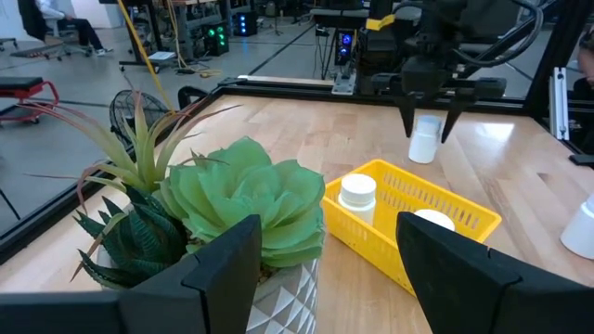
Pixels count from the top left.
To touch the green plant @ x=213, y=193 and then the white bottle @ x=357, y=185, should the gripper travel to the left or right?
right
When rendering a z-buffer whose values increase with distance from the camera, which has the larger value, the white bottle @ x=357, y=185 or the green plant @ x=213, y=193?
the white bottle
If the image is given a quarter turn counterclockwise, would the green plant @ x=213, y=193 end up below or above the white bottle @ x=357, y=185?
below
